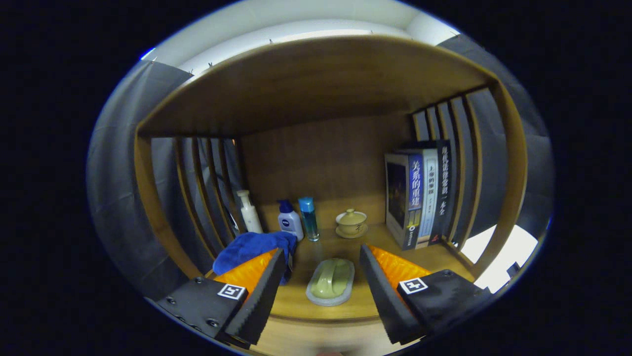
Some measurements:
distance from camera to the books located at 419,198? The camera is 25.8 cm from the books located at 419,198.
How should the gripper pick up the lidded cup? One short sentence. Grip the body gently and keep it upright so the lid doesn't slide off.
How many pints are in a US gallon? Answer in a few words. Eight pints
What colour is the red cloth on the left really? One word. Blue
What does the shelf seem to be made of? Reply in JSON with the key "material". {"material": "wood"}
